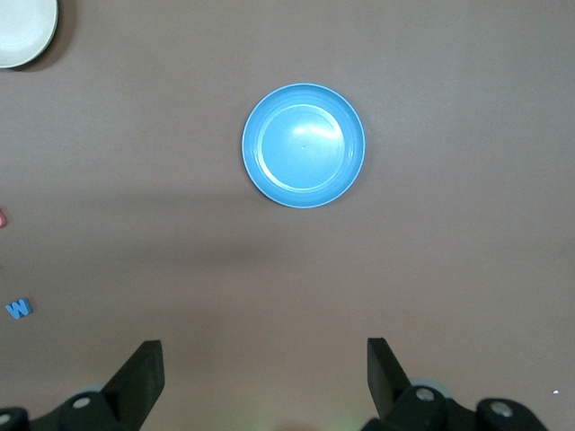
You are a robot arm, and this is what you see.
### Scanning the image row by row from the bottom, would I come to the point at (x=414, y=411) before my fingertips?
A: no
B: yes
B

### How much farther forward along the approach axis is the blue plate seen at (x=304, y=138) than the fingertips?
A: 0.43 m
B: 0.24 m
A

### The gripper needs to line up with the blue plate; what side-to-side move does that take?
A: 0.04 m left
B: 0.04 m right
B

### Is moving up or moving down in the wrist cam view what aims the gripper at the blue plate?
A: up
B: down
A

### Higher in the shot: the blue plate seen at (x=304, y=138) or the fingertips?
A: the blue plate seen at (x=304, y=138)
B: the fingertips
A

